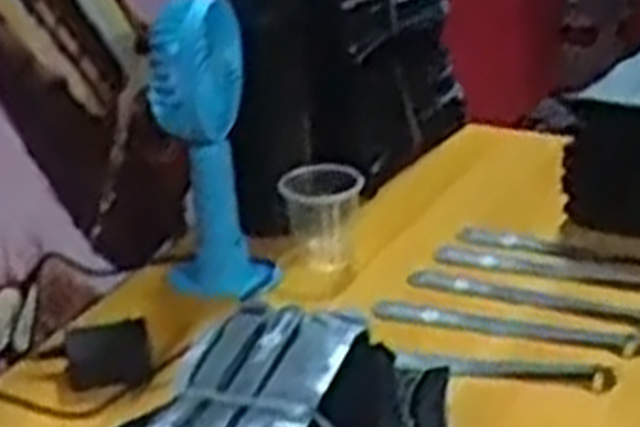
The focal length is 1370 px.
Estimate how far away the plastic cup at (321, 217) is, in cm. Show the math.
Opposite edges: (324, 162), (324, 272)
Real span ≈ 8.7 cm
Span in pixels = 272 − 162 = 110 px
Depth = focal length × real span / span in pixels = 1370 × 8.7 / 110 = 108.4 cm
